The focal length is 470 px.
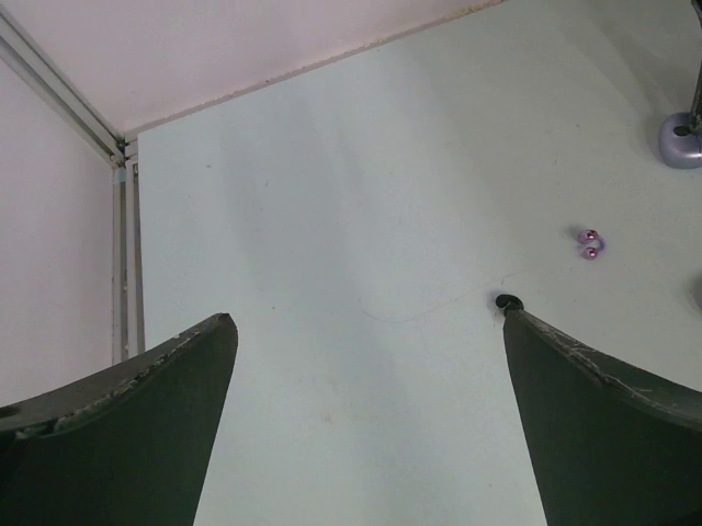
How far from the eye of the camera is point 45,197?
1.775 ft

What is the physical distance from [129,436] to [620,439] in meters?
0.087

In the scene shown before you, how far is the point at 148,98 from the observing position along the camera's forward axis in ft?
2.205

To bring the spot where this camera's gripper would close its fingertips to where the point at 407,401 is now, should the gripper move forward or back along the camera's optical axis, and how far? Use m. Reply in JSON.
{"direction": "forward", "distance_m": 0.266}

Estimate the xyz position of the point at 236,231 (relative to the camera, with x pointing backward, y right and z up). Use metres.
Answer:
(-0.551, -0.131, 0.036)

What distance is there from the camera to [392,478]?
1.273 ft

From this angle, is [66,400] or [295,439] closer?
[66,400]

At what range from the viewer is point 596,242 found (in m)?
0.443

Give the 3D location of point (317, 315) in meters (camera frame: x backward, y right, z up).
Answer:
(-0.475, -0.033, -0.052)

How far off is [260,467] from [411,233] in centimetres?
26.7

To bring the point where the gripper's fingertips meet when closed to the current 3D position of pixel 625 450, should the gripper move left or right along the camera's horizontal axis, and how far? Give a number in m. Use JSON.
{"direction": "right", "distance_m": 0.040}

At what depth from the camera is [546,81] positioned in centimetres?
55.6

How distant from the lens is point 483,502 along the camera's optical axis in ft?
1.195

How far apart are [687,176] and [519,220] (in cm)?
17.3

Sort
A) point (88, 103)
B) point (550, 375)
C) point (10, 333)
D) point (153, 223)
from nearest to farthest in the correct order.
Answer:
point (550, 375)
point (10, 333)
point (153, 223)
point (88, 103)

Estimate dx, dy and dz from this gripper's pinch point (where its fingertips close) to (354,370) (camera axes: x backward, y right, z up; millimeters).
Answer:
(-290, -1, -81)

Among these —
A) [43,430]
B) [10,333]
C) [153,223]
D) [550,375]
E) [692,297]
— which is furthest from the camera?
[153,223]

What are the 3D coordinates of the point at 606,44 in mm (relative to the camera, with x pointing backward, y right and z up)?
(-564, 316, 271)

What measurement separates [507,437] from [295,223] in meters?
0.311

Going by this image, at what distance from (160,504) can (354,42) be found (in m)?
0.675

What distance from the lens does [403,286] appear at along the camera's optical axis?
46.9 cm

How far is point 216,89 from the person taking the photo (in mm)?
684

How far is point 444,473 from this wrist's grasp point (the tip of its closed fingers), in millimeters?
286

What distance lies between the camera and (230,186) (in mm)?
587

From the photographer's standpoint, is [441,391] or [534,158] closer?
[441,391]

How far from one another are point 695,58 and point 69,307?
0.758 m

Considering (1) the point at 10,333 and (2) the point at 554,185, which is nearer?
(1) the point at 10,333
